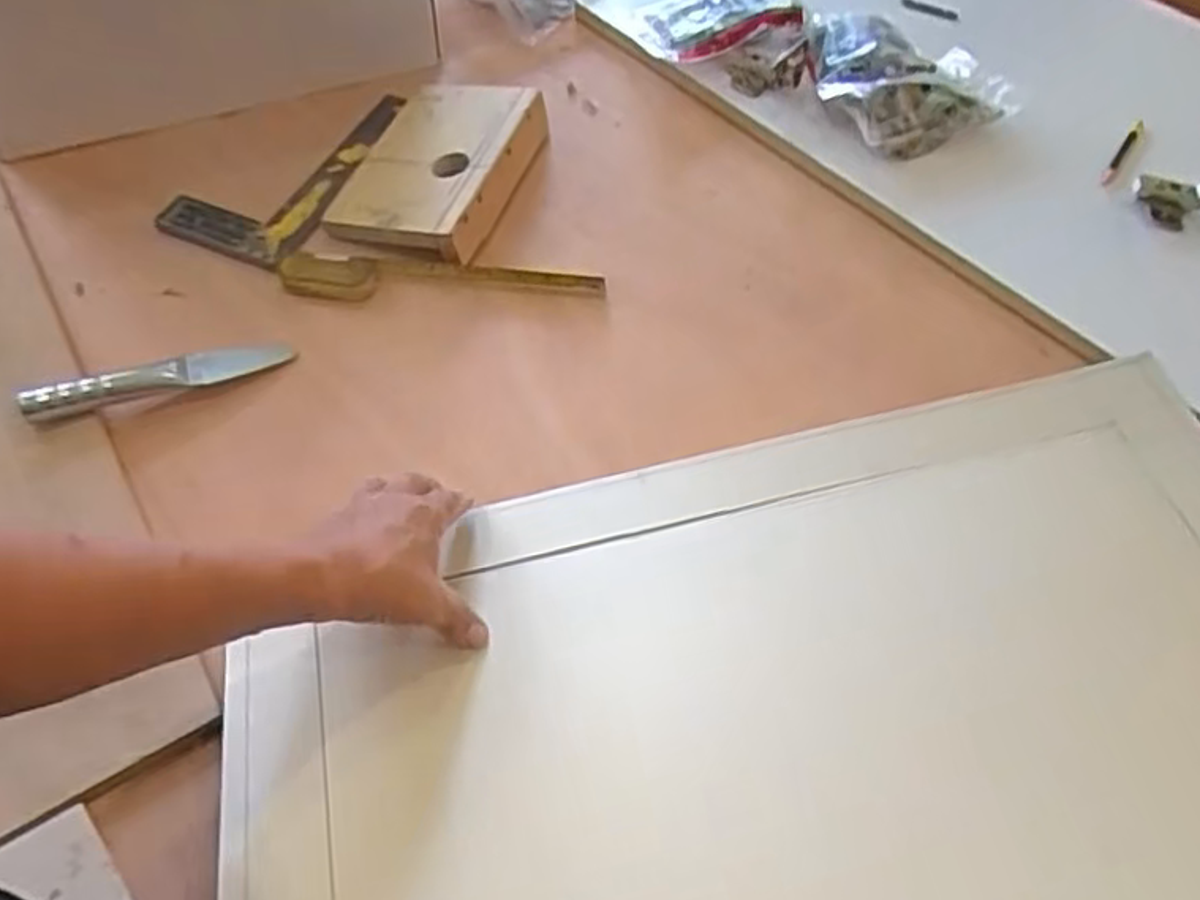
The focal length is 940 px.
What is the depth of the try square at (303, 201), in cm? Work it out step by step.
Opposite edges: (155, 224), (405, 103)
True size ≈ 26.3 cm
Apparent size = √((405 - 155)² + (224 - 103)²) = 278 px
Distance = focal length × true size / apparent size = 940 × 26.3 / 278 = 88.9 cm
